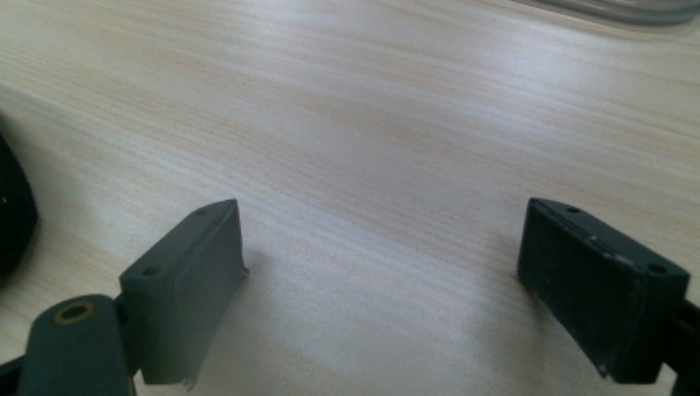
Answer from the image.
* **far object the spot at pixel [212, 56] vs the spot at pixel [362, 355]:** spot at pixel [212, 56]
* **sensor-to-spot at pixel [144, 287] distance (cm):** 6.0
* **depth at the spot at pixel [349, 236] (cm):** 10.9
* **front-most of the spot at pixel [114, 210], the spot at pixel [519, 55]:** spot at pixel [114, 210]
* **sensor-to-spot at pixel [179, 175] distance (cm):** 12.0
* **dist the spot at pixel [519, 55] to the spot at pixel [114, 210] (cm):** 16.0
